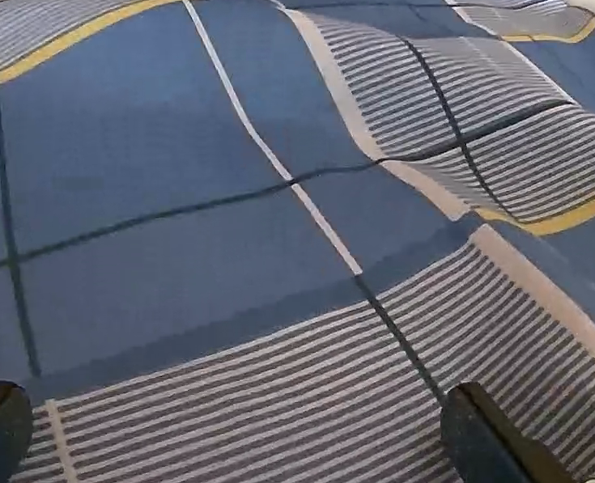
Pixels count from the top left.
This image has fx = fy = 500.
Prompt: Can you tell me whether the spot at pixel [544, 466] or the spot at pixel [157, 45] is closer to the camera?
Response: The spot at pixel [544, 466]

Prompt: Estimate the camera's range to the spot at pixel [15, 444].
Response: About 8.8 cm

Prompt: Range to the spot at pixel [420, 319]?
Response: About 14.0 cm

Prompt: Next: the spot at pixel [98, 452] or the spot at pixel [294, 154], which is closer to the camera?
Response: The spot at pixel [98, 452]

